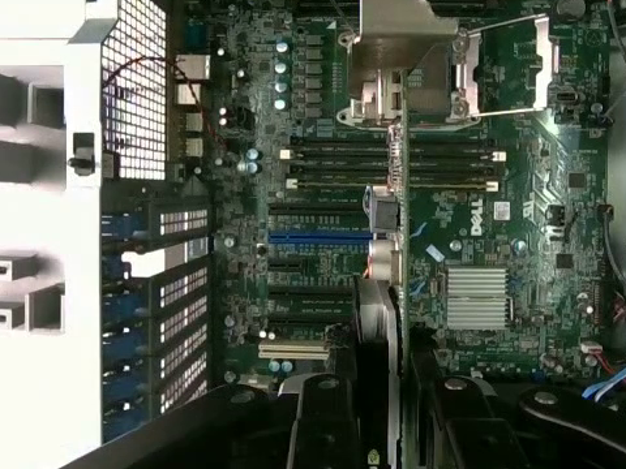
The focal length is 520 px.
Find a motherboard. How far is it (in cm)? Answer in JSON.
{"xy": [444, 177], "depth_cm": 36.9}
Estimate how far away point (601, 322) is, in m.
0.37
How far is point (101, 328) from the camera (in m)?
0.23
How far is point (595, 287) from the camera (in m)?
0.37
